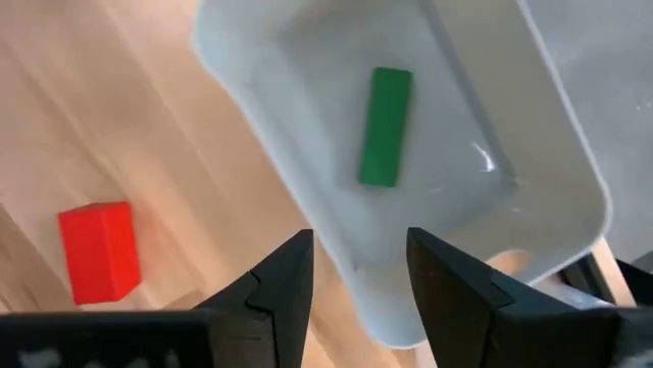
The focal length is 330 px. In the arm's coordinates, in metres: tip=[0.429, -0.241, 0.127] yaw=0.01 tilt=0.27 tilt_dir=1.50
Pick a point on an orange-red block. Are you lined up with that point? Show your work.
Orange-red block: pixel (96, 228)
Going straight down, the gripper lands at: (345, 194)
Gap right in the image ≈ -0.157 m
Gap up in the image ≈ -0.016 m
Image right, in the arm's axes = (cos(yaw), sin(yaw)) = (cos(0.01), sin(0.01)) = (1.000, 0.010)
Image up, in the arm's axes = (-sin(yaw), cos(yaw)) = (-0.010, 1.000)
Move = gap right * image right + gap up * image up = -0.157 * (1.000, 0.010) + (-0.016) * (-0.010, 1.000) = (-0.157, -0.018) m
Goal = tip + move = (0.429, -0.241) + (-0.157, -0.018) = (0.272, -0.259) m
Distance to move = sqrt((-0.157)^2 + (-0.018)^2) = 0.158 m
Lined up (within 0.02 m)? 0.158 >= 0.02, so no
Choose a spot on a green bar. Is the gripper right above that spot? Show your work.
Green bar: pixel (391, 80)
Going straight down, the gripper lands at: (345, 194)
Gap right in the image ≈ 0.029 m
Gap up in the image ≈ 0.077 m
Image right, in the arm's axes = (cos(yaw), sin(yaw)) = (cos(0.01), sin(0.01)) = (1.000, 0.010)
Image up, in the arm's axes = (-sin(yaw), cos(yaw)) = (-0.010, 1.000)
Move = gap right * image right + gap up * image up = 0.029 * (1.000, 0.010) + 0.077 * (-0.010, 1.000) = (0.028, 0.077) m
Goal = tip + move = (0.429, -0.241) + (0.028, 0.077) = (0.457, -0.164) m
Distance to move = sqrt(0.028^2 + 0.077^2) = 0.082 m
Lined up (within 0.02 m)? 0.082 >= 0.02, so no
